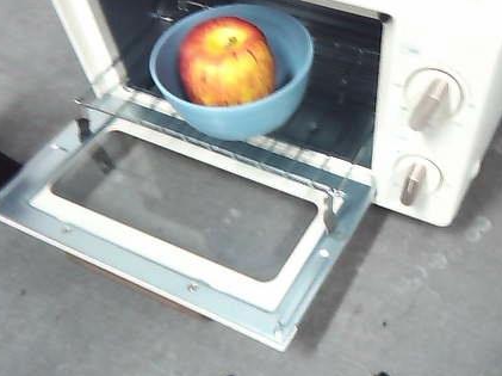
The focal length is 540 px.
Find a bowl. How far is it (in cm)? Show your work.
Location: (253, 118)
Edge pixels: (152, 50), (306, 88)
Size in pixels = sqrt((306 - 152)**2 + (88 - 50)**2) = 159 px
Physical size ~ 11.9 cm
Depth = focal length * physical size / size in pixels = 540 * 11.9 / 159 = 40.4 cm
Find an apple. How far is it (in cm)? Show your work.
Location: (227, 67)
Edge pixels: (179, 61), (273, 61)
Size in pixels = 273 - 179 = 94 px
Physical size ~ 7.0 cm
Depth = focal length * physical size / size in pixels = 540 * 7.0 / 94 = 40.2 cm
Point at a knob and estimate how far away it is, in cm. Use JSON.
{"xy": [433, 91], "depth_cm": 32.4}
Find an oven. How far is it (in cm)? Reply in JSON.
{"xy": [235, 229], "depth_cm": 48.5}
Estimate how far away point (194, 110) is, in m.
0.393
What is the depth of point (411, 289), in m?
0.441
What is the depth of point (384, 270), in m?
0.452
